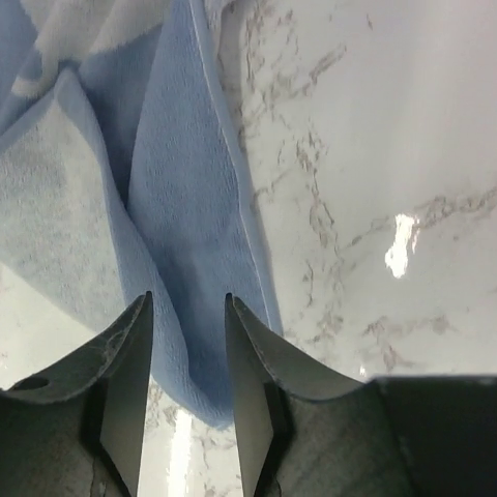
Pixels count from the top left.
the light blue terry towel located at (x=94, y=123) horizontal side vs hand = Left
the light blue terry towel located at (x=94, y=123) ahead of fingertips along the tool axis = 11.3 centimeters
